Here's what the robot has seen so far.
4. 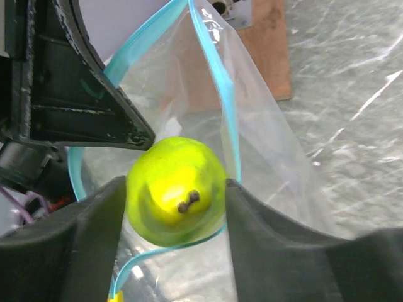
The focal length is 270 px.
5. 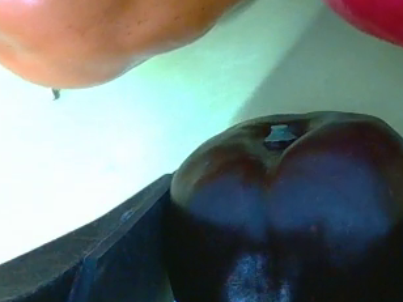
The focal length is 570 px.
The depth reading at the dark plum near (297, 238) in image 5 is 9.9 cm.
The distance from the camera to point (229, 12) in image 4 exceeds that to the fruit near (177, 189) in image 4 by 37.9 cm.
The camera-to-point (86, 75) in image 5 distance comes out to 14.8 cm.
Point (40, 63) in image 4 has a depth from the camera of 14.8 cm.
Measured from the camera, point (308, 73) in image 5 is 16.8 cm away.
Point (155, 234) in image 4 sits 15.2 cm from the camera.
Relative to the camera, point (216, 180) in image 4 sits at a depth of 15.9 cm.
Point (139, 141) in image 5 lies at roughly 19.0 cm from the camera.
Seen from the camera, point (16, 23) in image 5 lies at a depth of 13.2 cm.
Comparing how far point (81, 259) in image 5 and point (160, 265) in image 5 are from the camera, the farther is point (160, 265) in image 5.
